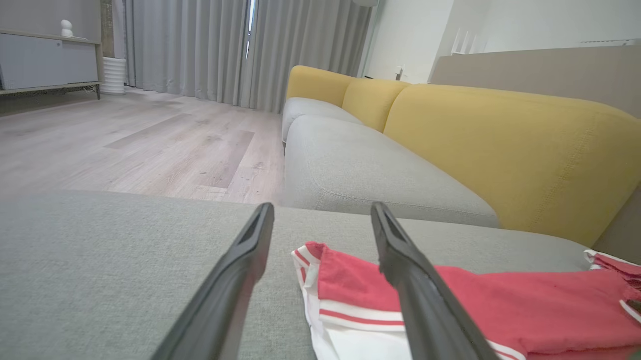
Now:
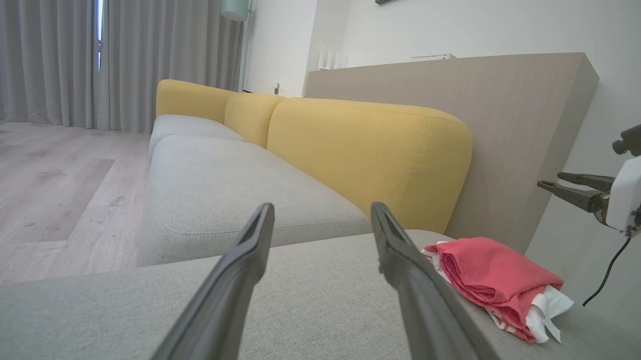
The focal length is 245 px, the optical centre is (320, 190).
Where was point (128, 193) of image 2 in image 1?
[265, 160]
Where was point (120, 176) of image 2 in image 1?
[259, 146]
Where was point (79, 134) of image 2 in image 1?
[228, 109]
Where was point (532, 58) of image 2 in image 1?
out of view
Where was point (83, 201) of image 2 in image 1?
[236, 162]
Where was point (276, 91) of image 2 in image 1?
[398, 77]
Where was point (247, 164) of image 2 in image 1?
[374, 146]
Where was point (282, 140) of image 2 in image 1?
[403, 127]
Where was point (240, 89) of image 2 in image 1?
[360, 75]
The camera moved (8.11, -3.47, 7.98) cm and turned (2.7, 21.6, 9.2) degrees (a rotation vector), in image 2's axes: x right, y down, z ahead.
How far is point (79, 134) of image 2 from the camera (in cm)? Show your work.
Same point in image 1: (228, 109)
Lens distortion: too large to triangulate
Estimated depth ≈ 226.3 cm
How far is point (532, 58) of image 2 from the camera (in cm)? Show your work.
Same point in image 1: out of view, so can't triangulate
Estimated depth ≈ 67.9 cm
